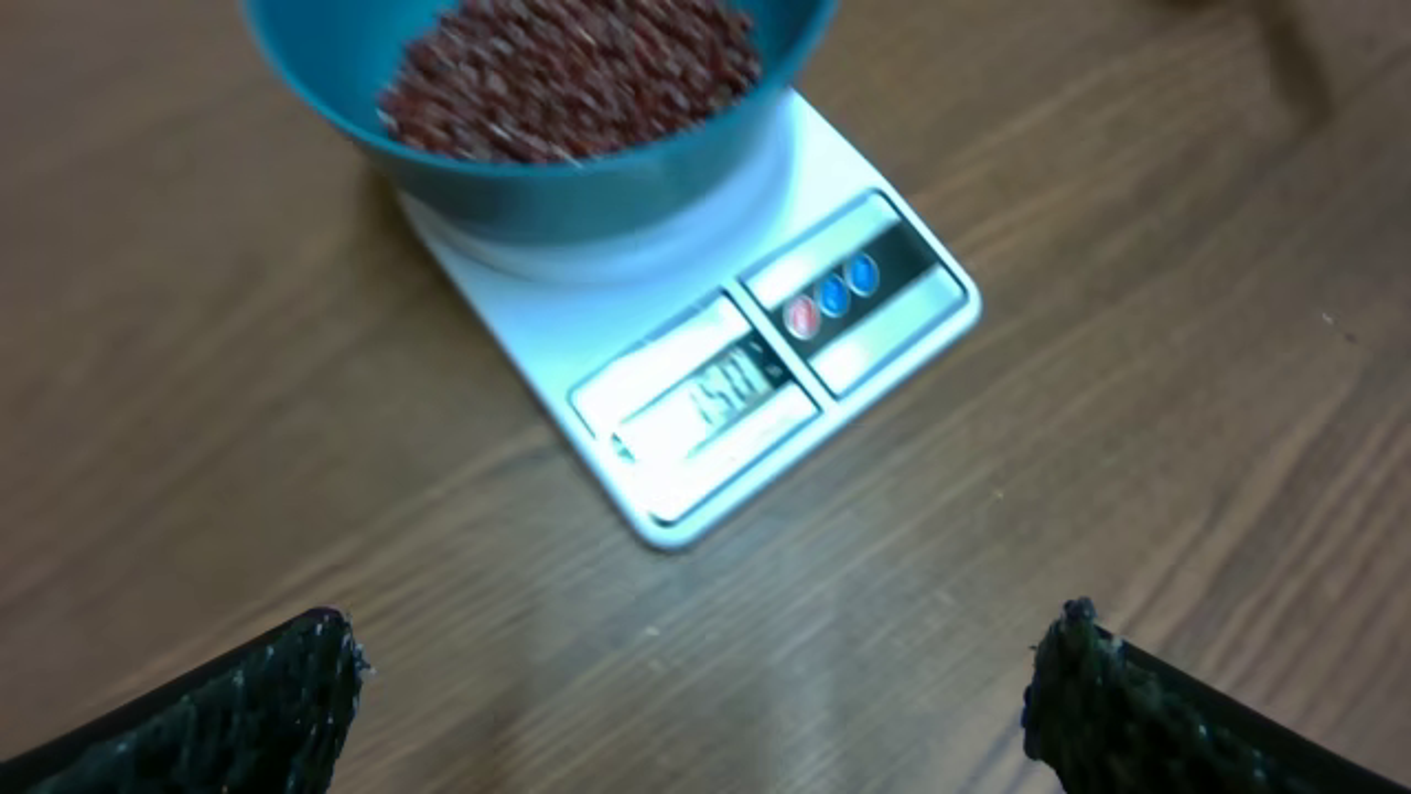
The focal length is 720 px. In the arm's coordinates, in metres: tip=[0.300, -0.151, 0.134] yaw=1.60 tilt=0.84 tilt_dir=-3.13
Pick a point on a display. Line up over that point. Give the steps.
Display: at (711, 395)
Spot straight below the gripper: (695, 671)
Gap right in the image ≈ 0.004 m
Gap up in the image ≈ 0.087 m
Image right, in the arm's axes = (cos(yaw), sin(yaw)) = (cos(1.60), sin(1.60)) = (-0.029, 1.000)
Image up, in the arm's axes = (-sin(yaw), cos(yaw)) = (-1.000, -0.029)
Move = gap right × image right + gap up × image up = 0.004 × (-0.029, 1.000) + 0.087 × (-1.000, -0.029) = (-0.087, 0.001) m
Target = tip + move = (0.300, -0.151) + (-0.087, 0.001) = (0.213, -0.150) m
Length of the move = √((-0.087)² + 0.001²) = 0.087 m
Lined up before moving (within 0.02 m)? 0.087 ≥ 0.02, so no
